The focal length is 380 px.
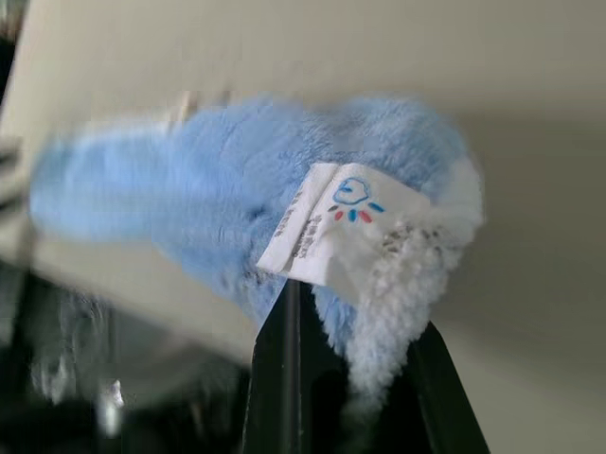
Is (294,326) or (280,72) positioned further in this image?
(280,72)

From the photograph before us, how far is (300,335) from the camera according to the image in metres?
0.061

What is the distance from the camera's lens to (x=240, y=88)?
0.247m

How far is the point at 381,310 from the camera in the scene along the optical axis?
0.197 ft

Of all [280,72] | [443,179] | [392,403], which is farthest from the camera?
[280,72]

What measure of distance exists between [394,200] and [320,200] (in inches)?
0.62

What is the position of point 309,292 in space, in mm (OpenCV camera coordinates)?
(2, 12, 67)

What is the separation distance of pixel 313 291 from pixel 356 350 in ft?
0.041

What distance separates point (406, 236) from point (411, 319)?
14 millimetres

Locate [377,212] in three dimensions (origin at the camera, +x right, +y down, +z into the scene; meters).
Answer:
(0.015, -0.003, 0.071)

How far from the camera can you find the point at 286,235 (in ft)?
0.265

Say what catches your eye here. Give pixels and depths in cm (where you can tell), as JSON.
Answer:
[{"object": "pinched cloth", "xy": [238, 199]}, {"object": "white label", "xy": [341, 221], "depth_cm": 7.1}]

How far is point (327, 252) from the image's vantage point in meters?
0.067

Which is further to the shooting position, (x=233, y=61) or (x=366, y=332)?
(x=233, y=61)

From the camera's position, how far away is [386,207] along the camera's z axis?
0.071 meters

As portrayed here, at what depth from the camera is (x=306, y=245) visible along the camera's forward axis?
73 millimetres

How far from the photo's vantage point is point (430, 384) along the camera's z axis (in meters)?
0.056
